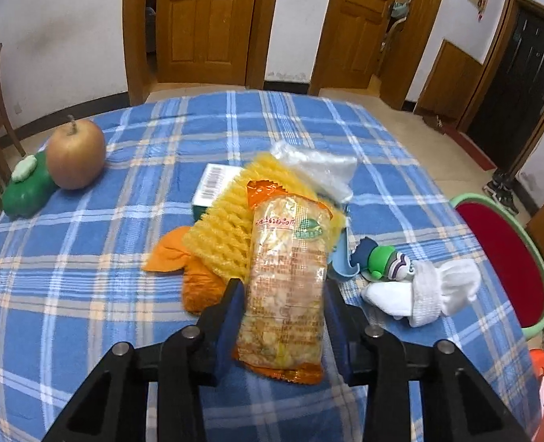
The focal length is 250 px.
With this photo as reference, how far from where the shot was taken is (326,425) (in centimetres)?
10.0

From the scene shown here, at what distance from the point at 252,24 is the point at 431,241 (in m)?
1.828

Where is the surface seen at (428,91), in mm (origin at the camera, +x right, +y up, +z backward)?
(1500, 1269, -1777)

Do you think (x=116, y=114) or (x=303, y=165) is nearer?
(x=303, y=165)

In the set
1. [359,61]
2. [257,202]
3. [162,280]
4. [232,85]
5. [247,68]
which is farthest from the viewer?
[359,61]

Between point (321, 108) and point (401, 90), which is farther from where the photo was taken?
point (401, 90)

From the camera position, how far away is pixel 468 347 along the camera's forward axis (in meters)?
0.130

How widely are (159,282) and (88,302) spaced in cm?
5.8

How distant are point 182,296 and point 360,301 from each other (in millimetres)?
115

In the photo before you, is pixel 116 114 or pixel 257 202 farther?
pixel 116 114

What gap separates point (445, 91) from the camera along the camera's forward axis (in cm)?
175.7

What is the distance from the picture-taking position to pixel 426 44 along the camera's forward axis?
54.31 inches

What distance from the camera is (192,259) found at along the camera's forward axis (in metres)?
0.141

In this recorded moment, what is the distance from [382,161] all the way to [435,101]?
2478 millimetres

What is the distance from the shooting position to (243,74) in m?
1.661

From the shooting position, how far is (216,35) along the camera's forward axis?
4.642 ft

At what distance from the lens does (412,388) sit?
11.2cm

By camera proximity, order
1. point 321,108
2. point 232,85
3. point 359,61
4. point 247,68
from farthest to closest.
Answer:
point 359,61 > point 232,85 > point 247,68 > point 321,108

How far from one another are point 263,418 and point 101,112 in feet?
6.599

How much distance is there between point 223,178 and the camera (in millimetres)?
188

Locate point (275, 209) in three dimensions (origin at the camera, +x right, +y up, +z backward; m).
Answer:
(0.002, 0.006, -0.122)

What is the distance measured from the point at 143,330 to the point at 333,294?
0.115 metres

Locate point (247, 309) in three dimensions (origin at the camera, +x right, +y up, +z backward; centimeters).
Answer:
(-1.2, -4.1, -10.9)
